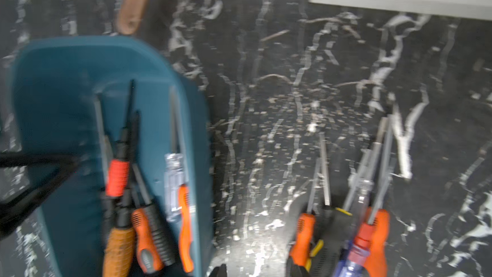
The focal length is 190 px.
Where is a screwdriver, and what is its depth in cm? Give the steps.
Location: (163, 242)
Endpoints: (133, 164), (172, 264)
Span in pixels = √((172 - 133)² + (264 - 164)²) = 107 px
True span ≈ 12.2 cm
Depth = focal length · true span / span in pixels = 190 · 12.2 / 107 = 21.7 cm
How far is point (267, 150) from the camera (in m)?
0.218
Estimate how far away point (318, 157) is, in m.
0.206
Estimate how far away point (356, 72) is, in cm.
18.9
